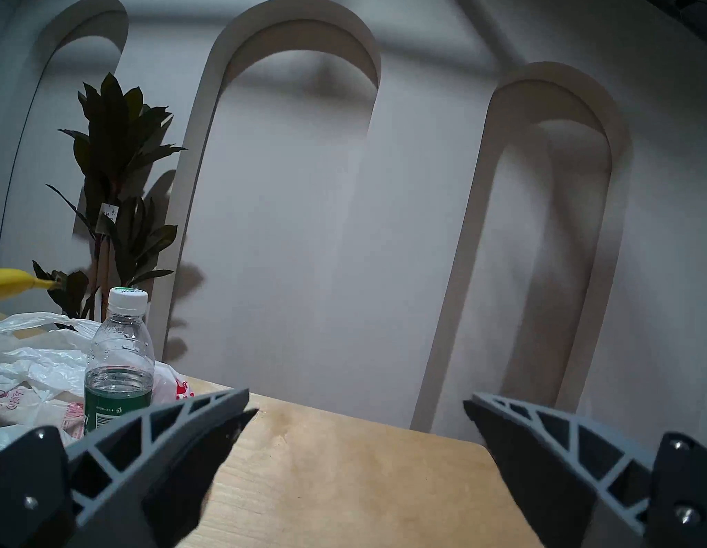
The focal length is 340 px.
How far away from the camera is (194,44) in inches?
58.49

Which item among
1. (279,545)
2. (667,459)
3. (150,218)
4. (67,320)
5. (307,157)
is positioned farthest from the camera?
(307,157)

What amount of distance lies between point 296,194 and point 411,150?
0.589m

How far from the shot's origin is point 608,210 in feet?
5.420

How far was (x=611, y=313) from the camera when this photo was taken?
4.883ft

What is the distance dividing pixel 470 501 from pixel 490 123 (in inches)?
70.68

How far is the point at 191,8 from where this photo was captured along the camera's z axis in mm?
1483

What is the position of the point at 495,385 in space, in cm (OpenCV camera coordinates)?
(75.5, 58.8, 169.3)

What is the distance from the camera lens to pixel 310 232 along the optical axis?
1.678m

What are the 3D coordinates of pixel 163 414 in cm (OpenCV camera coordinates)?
(-4.9, 3.6, 8.0)

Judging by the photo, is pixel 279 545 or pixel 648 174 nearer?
pixel 279 545

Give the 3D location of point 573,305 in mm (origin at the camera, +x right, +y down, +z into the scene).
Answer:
(1184, 161, 1695)

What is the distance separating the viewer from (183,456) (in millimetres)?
72

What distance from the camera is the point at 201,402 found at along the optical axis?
3.62 inches

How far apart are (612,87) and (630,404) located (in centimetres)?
164.1

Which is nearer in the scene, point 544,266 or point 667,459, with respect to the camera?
point 667,459

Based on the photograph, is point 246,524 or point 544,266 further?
point 544,266

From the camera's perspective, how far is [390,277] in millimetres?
1498

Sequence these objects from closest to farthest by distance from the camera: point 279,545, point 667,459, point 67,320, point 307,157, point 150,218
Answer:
1. point 667,459
2. point 279,545
3. point 67,320
4. point 150,218
5. point 307,157

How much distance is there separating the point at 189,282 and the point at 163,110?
817 mm

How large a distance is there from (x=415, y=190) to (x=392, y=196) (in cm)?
10.5

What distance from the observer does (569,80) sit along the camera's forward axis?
5.194 ft

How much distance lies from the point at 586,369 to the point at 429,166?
4.090 feet
